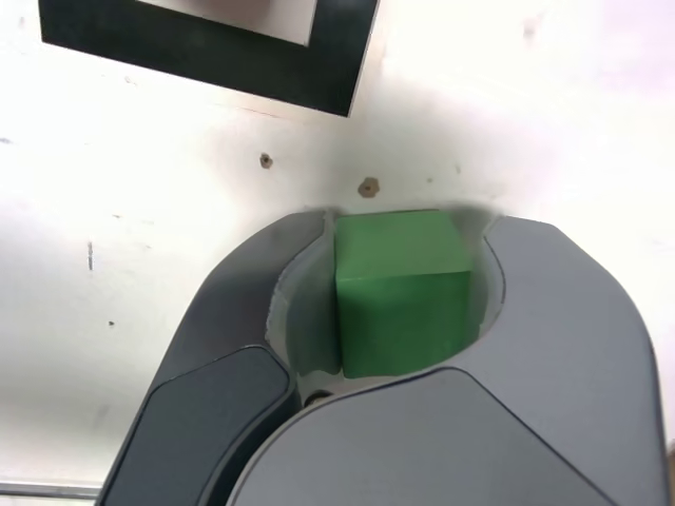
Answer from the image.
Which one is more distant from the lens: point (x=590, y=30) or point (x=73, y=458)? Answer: point (x=73, y=458)
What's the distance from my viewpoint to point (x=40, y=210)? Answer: 6.0 inches
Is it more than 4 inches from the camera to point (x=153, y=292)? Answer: yes
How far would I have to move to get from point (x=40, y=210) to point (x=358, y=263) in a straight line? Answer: 4.8 inches
